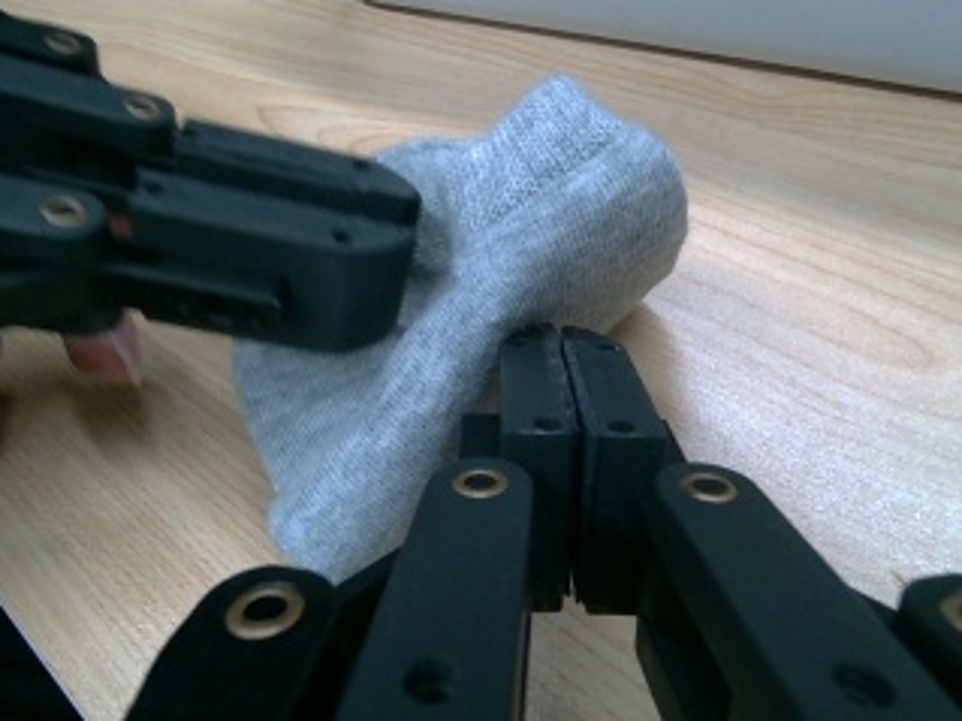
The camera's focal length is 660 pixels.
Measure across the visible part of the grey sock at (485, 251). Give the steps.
Actual size: about 7.1 cm
Edge pixels: (269, 469), (616, 121)
Size in the image = sqrt((616 - 269)^2 + (469 - 121)^2) = 491 px
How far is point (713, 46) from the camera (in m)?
0.168
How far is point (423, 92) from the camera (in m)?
0.197
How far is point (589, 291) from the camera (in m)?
0.097
